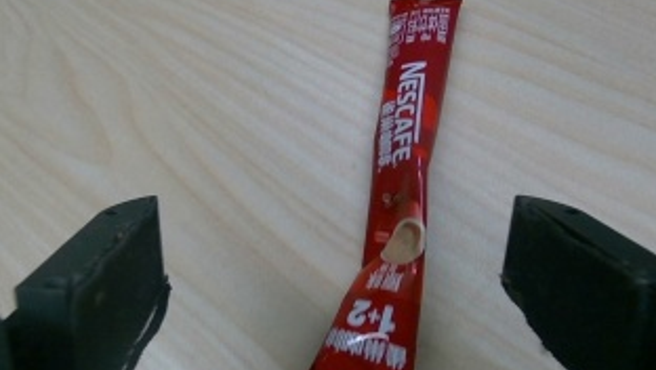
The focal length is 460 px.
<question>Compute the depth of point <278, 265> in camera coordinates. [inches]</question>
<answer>approx. 5.6 inches</answer>
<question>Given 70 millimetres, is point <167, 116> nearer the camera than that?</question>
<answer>no</answer>
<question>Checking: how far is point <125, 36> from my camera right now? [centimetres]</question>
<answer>approx. 18.6 centimetres</answer>
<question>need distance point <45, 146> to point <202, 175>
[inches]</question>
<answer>approx. 2.6 inches</answer>
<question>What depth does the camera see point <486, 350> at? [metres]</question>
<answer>approx. 0.128 metres</answer>
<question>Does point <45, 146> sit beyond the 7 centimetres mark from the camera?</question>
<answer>yes</answer>
